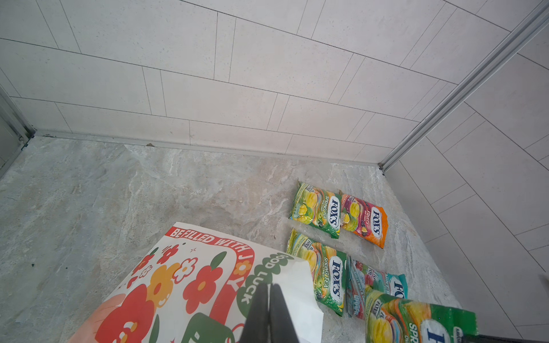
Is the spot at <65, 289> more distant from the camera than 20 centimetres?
Yes.

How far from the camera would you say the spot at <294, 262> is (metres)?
0.121 metres.

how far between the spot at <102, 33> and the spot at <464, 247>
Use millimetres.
1057 millimetres.

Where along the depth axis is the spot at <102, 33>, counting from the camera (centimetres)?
38.2 centimetres.

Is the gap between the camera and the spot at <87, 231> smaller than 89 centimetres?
Yes.

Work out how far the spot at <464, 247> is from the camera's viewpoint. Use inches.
22.8 inches.

